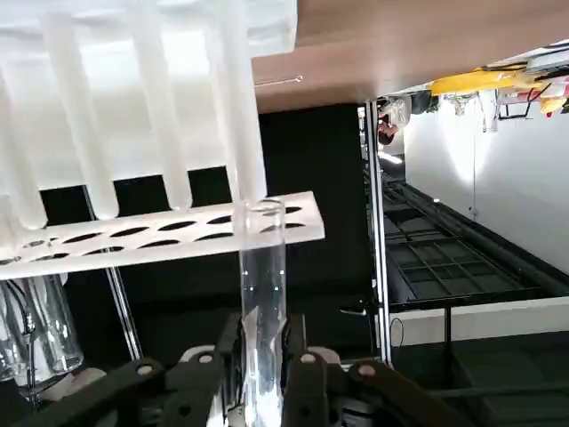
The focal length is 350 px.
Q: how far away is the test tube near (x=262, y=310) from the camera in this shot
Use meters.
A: 0.134 m.
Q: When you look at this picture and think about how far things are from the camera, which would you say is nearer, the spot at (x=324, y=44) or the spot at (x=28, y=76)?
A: The spot at (x=28, y=76).
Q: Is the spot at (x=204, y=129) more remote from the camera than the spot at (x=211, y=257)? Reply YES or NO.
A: NO.
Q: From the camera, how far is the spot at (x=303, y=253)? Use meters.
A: 1.481 m.
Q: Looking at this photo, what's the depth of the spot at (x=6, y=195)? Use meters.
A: 0.166 m.
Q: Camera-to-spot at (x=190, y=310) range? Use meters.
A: 1.564 m.
